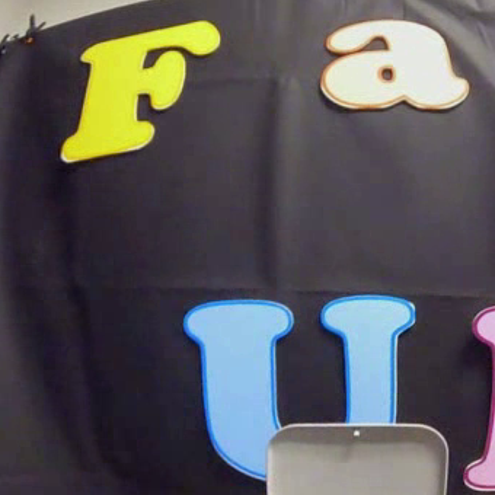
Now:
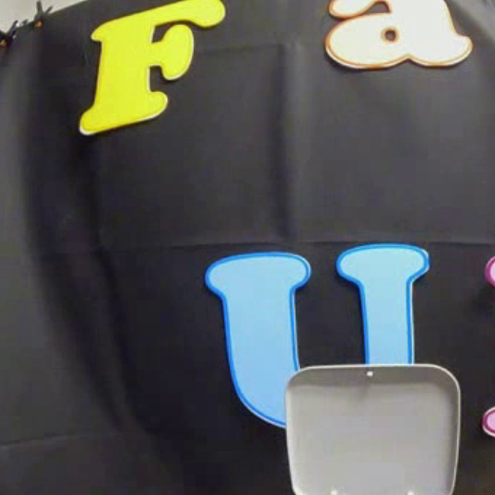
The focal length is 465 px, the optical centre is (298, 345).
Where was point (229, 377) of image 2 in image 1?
[205, 427]
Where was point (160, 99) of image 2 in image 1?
[147, 130]
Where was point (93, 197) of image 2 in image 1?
[71, 229]
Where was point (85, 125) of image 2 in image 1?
[67, 153]
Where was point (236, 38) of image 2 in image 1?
[230, 69]
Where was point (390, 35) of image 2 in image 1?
[387, 74]
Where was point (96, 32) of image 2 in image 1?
[87, 53]
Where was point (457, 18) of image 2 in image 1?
[456, 58]
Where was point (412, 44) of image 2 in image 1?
[409, 85]
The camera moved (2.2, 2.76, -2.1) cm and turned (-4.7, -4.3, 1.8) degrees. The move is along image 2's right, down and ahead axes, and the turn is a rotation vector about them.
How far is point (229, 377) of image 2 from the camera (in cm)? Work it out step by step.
Same point in image 1: (205, 427)
Lens distortion: too large to triangulate
Depth by eye ~ 75.2 cm
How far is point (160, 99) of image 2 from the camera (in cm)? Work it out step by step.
Same point in image 1: (147, 130)
Lens distortion: too large to triangulate
Depth by eye ~ 69.1 cm
